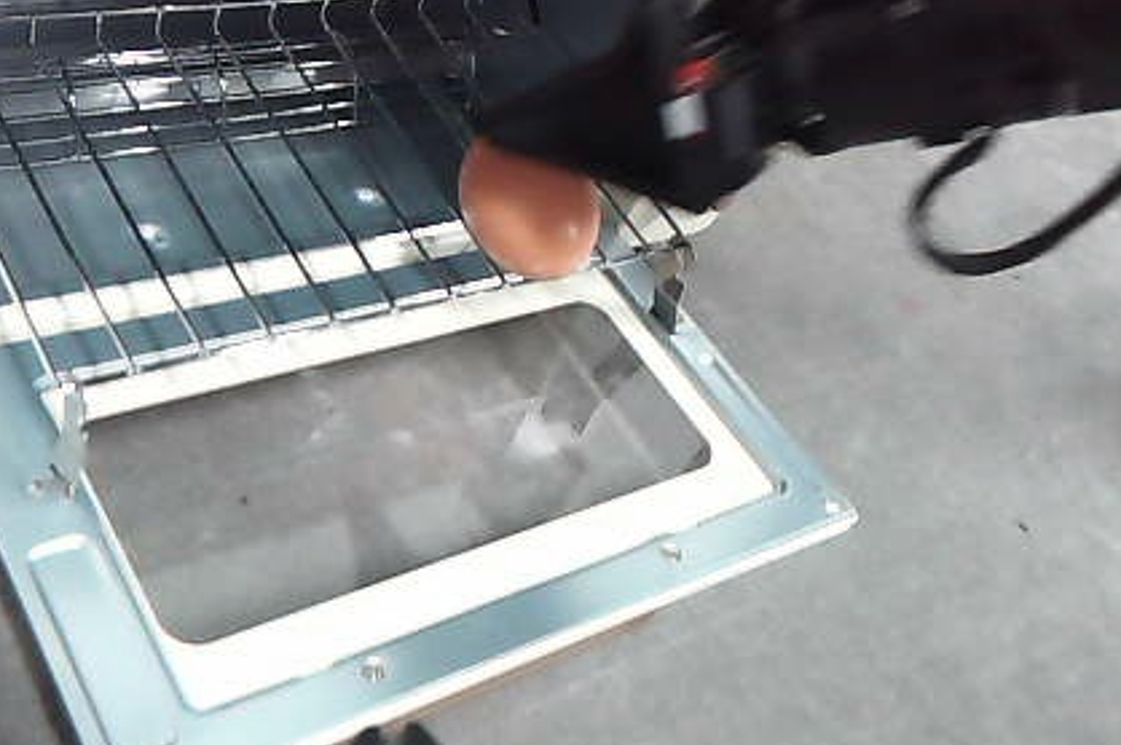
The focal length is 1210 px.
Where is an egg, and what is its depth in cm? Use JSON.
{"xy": [529, 210], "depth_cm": 41.9}
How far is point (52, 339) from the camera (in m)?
0.40
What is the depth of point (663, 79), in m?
0.36
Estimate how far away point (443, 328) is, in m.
0.51
